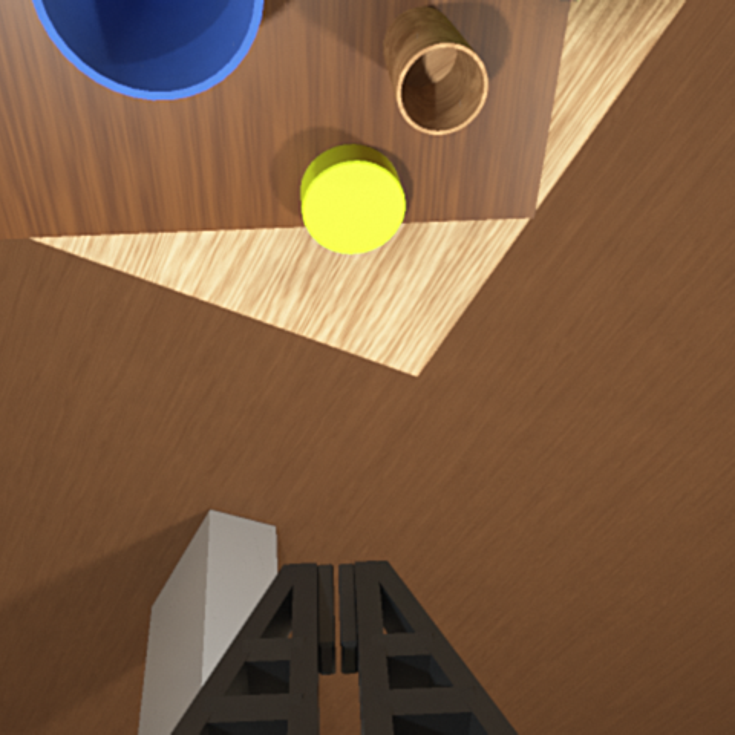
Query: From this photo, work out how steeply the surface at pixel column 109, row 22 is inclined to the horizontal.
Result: 81°
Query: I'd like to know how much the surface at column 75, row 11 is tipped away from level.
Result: 81°
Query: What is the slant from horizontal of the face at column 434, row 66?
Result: 0°
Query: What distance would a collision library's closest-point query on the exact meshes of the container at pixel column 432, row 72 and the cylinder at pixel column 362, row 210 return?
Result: 0.04 meters
